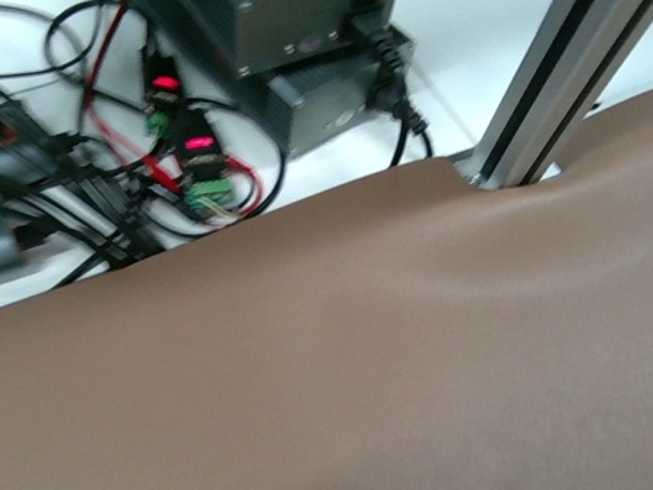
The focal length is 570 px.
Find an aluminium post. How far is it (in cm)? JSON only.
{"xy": [571, 69], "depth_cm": 31.9}
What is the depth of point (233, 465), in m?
0.318
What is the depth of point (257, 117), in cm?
43.4
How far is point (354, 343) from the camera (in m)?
0.356
